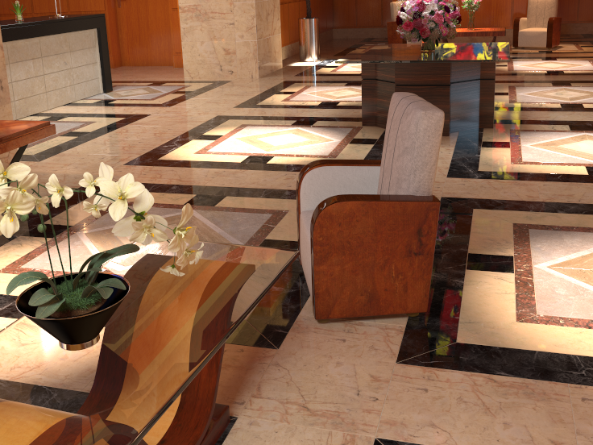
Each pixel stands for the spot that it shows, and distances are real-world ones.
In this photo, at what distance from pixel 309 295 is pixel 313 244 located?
1.75 feet

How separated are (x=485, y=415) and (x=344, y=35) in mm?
15822

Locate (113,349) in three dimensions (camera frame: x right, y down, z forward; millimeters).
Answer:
(-550, 379, 2159)

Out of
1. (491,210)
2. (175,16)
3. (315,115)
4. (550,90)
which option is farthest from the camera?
(175,16)

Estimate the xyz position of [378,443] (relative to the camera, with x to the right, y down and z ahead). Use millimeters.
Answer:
(276, 748, 2505)

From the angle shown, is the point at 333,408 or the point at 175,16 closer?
the point at 333,408

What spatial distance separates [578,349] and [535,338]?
6.9 inches

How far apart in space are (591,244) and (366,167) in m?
1.44

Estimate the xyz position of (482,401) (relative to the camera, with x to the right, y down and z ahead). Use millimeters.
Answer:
(685, 656, 2725)

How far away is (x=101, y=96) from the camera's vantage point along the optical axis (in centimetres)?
1011

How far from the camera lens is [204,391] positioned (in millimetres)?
2496

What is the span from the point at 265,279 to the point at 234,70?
360 inches

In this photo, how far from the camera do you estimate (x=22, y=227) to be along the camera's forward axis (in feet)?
15.6

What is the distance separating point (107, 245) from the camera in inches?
172

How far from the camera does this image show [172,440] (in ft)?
7.85

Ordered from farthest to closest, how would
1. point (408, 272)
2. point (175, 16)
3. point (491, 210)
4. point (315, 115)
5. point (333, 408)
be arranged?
point (175, 16) → point (315, 115) → point (491, 210) → point (408, 272) → point (333, 408)

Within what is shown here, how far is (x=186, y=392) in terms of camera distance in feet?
8.25

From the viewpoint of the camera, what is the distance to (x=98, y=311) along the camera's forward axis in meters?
2.04

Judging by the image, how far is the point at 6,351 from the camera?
85.4 inches

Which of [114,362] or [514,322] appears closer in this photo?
[114,362]

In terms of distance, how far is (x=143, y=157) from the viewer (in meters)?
6.50

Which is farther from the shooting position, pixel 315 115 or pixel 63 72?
pixel 63 72

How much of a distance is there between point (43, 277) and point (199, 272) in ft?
2.43
